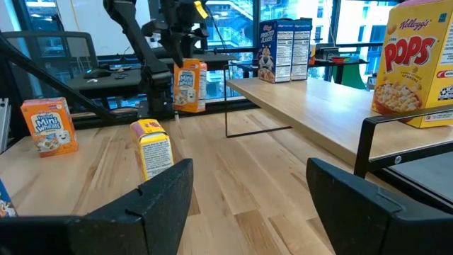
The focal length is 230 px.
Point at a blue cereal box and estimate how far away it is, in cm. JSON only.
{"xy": [276, 28], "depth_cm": 44.2}
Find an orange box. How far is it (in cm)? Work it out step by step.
Pixel: (44, 112)
Endpoints: (42, 99), (58, 154)
Apparent size = sqrt((58 - 42)^2 + (154 - 99)^2) = 57 px
True size: about 12.7 cm
Distance from the camera = focal length * true size / apparent size = 230 * 12.7 / 57 = 51.2 cm
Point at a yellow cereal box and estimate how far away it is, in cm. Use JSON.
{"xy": [414, 81], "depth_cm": 23.6}
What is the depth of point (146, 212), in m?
0.061
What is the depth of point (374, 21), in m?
3.427
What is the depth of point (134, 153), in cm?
52.3
